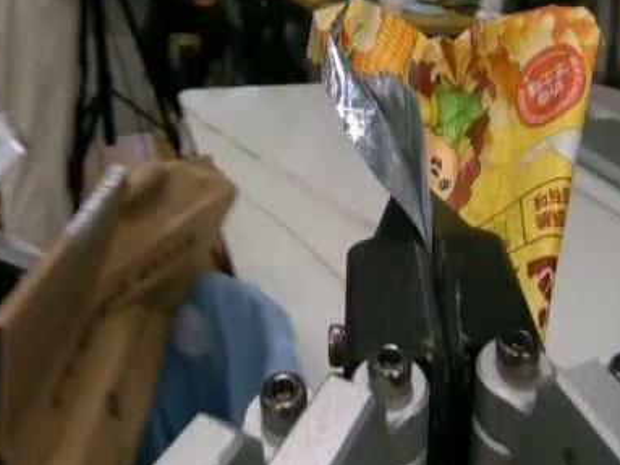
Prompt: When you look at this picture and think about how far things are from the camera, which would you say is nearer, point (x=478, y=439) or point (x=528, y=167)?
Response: The closer one is point (x=478, y=439).

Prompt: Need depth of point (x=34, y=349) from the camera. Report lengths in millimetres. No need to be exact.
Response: It's about 270 millimetres away.

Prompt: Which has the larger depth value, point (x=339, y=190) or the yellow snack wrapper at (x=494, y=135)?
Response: Point (x=339, y=190) is the farther one.

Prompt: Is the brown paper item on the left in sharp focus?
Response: No, the brown paper item looks blurry.

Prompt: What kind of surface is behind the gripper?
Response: A white tabletop

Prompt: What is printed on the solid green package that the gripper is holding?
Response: The package in the gripper is mostly yellow rather than solid green, and it has a corn picture, a cartoon face and a red round label on it.

